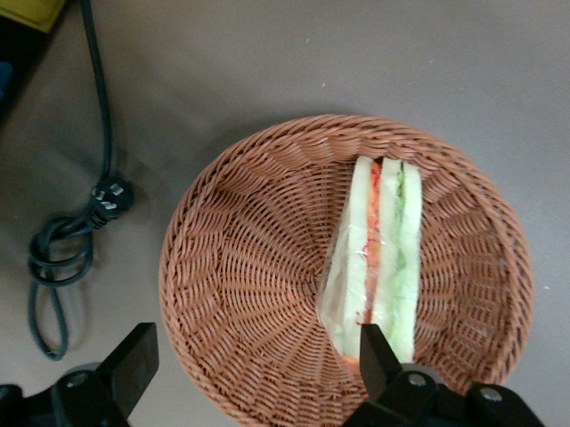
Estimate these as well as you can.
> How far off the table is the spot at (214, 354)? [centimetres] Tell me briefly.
Its height is 3.6 cm.
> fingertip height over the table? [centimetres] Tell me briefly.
The tips are 16.6 cm up.
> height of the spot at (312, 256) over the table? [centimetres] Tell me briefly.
It's 1.5 cm up.
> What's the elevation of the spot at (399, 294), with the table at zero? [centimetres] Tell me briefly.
Its height is 10.8 cm.
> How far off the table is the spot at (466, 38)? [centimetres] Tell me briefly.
It's 0.0 cm up.
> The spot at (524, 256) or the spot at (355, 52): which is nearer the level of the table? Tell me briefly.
It's the spot at (355, 52).
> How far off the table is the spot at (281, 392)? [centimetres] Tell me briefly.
It's 2.7 cm up.
